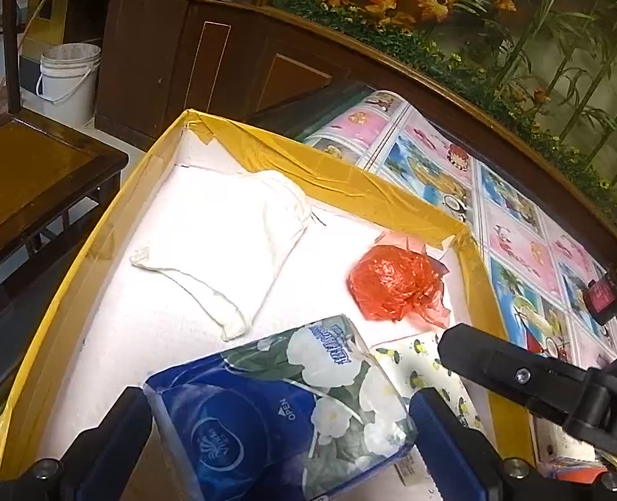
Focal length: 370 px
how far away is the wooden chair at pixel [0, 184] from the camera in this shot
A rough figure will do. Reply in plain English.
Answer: The depth is 50 cm.
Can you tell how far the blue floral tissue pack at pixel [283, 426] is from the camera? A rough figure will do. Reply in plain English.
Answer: 10 cm or so.
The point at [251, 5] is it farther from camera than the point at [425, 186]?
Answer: Yep
